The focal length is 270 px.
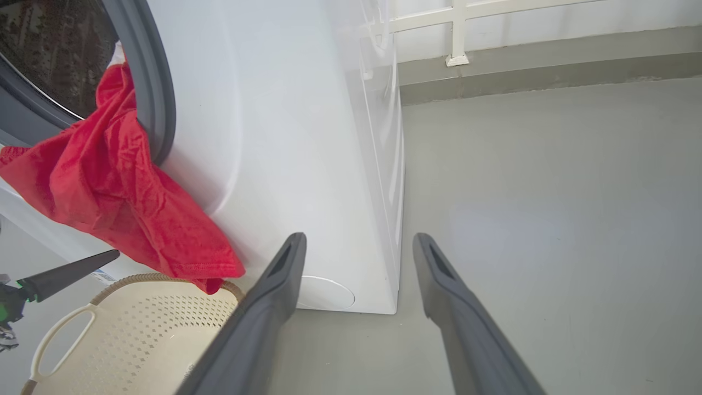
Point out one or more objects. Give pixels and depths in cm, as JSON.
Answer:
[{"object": "white rail", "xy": [455, 33], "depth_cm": 81.6}]

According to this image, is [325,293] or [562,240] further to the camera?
[562,240]

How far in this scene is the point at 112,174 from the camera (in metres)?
0.253

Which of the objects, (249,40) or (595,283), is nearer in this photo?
(249,40)

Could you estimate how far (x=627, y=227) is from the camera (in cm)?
41.6

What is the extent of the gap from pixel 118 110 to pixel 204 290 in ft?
0.696

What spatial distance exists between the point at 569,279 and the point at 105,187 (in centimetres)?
59.2

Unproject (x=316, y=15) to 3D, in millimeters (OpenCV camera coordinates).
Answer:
(-18, -96, 139)

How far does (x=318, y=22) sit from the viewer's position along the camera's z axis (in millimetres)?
141

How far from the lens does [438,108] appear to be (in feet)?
2.741

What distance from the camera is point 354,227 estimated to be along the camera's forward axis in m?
0.254

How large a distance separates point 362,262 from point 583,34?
1.127m

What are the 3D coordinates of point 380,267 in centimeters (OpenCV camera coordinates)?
(3.2, 7.8, 29.6)

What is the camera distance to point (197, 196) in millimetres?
288

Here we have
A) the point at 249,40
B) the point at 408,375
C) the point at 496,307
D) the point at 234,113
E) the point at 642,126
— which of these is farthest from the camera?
the point at 642,126

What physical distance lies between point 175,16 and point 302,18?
0.095 m

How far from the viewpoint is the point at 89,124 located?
0.258m

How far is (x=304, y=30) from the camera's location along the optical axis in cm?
14.5
